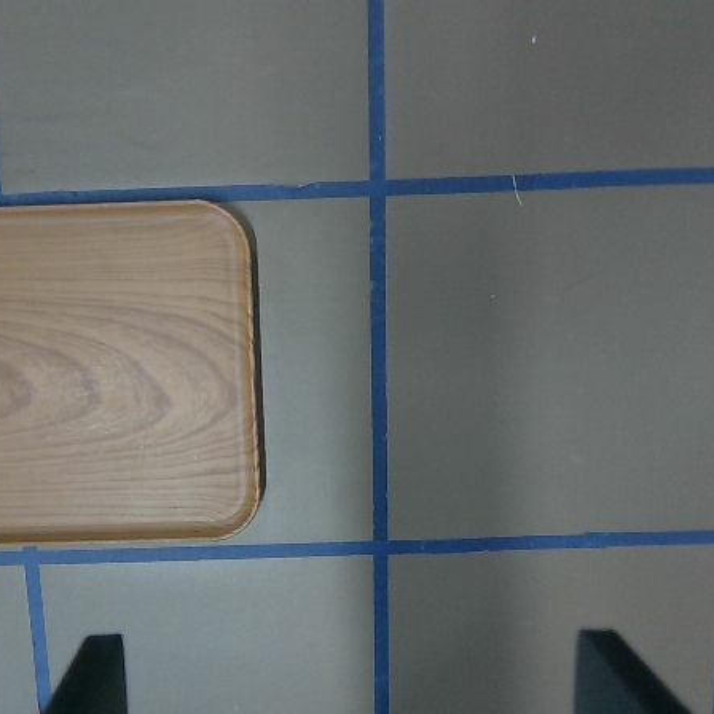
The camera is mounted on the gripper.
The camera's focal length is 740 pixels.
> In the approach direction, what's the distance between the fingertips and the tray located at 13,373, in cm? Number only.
33.2
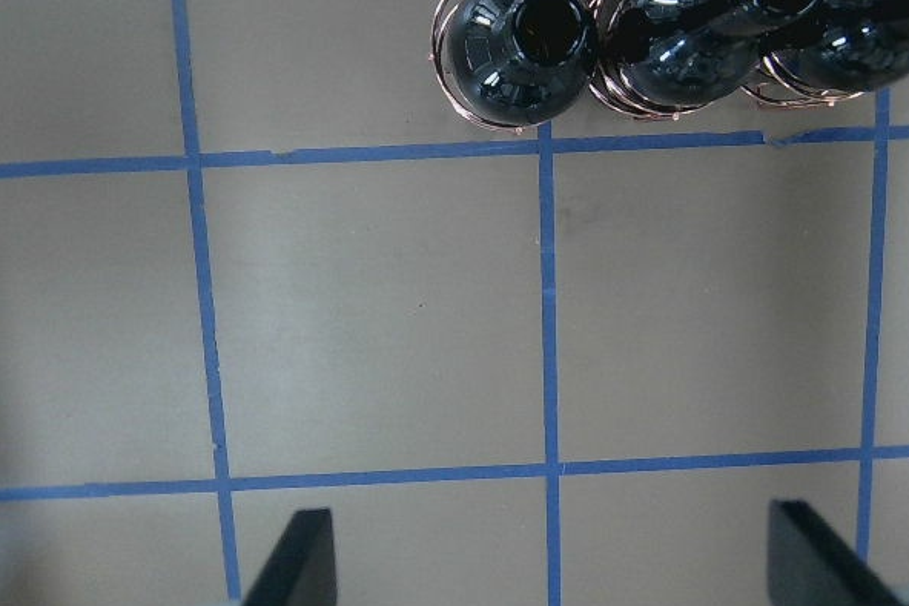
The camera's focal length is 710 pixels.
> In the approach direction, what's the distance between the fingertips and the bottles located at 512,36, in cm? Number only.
9.0
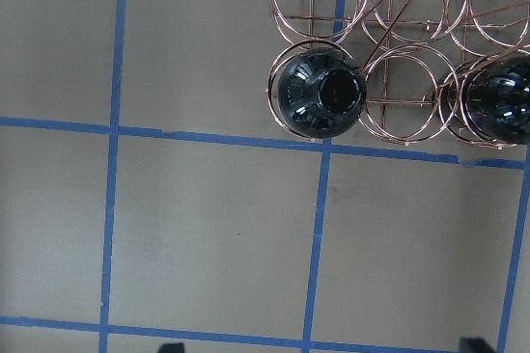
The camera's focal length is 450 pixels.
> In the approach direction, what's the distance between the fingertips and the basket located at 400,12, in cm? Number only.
35.9
